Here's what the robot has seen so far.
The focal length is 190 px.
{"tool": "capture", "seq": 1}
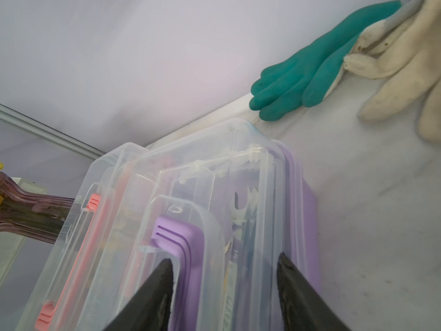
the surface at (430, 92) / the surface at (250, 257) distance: 20.4 cm
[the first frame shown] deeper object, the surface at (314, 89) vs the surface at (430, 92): the surface at (314, 89)
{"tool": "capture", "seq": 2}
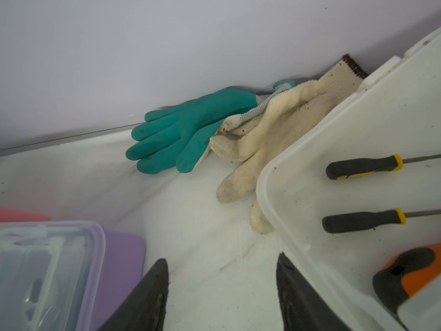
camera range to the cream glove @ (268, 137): 22.0 cm
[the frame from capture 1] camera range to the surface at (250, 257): 9.7 cm
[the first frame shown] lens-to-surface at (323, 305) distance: 6.4 cm
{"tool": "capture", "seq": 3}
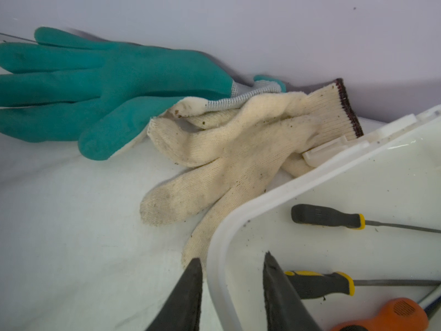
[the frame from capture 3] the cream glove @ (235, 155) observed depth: 16.1 cm
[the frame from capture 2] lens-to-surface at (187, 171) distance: 23.6 cm
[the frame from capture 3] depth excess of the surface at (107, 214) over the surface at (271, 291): 7.6 cm
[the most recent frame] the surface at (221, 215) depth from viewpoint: 14.9 cm
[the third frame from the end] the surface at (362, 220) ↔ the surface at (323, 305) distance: 12.6 cm
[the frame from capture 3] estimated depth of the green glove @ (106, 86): 15.2 cm
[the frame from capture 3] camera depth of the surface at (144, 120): 14.4 cm
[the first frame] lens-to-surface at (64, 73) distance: 38.7 cm
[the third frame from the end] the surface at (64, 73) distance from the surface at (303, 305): 52.8 cm
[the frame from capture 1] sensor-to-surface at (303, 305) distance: 6.5 cm
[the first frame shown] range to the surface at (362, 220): 15.7 cm
